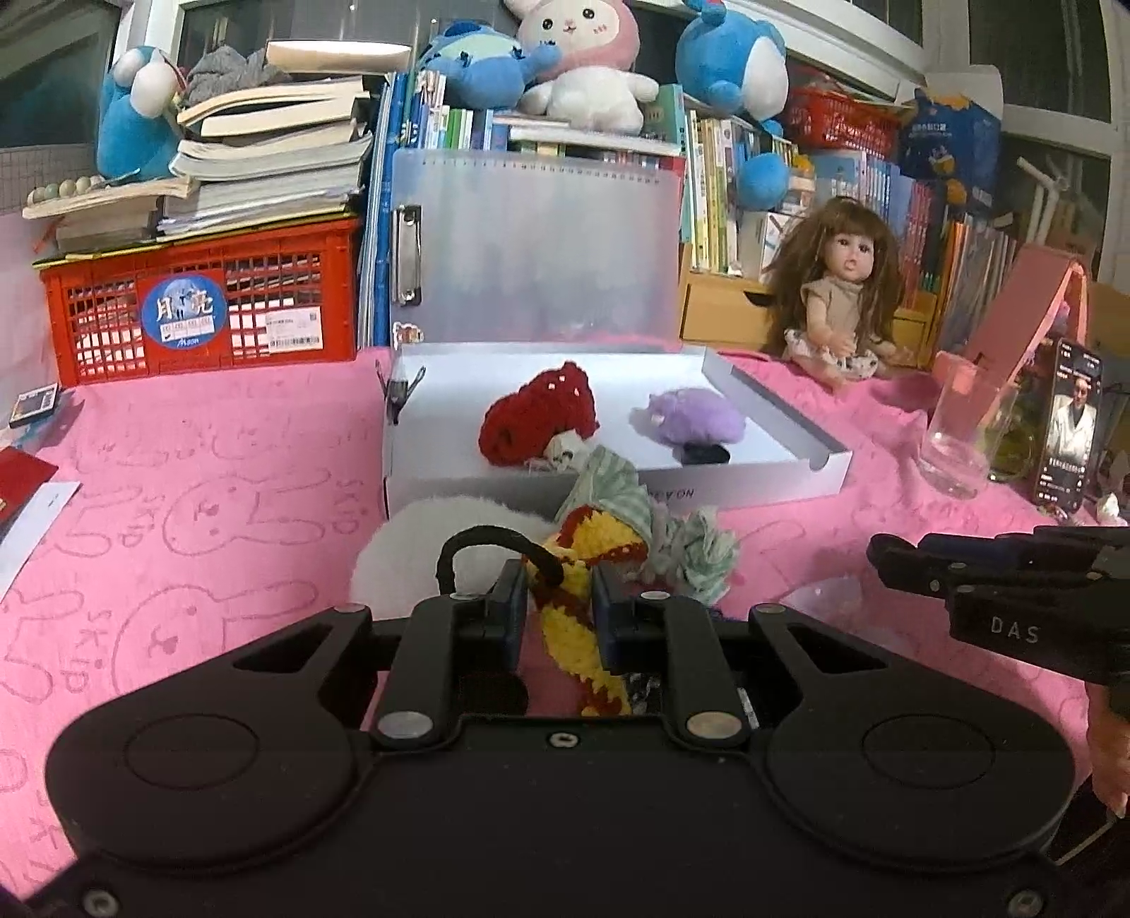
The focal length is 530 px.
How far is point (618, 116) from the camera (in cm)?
53.0
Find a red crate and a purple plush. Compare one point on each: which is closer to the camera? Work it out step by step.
Red crate: pixel (265, 272), depth ≈ 44.1 cm
Purple plush: pixel (684, 416), depth ≈ 35.7 cm
Depths: 35.7 < 44.1
Answer: purple plush
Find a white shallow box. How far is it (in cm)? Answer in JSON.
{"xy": [425, 450], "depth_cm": 33.9}
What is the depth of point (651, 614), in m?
0.10
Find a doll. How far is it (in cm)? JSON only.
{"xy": [837, 278], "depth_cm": 57.1}
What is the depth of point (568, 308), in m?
0.56
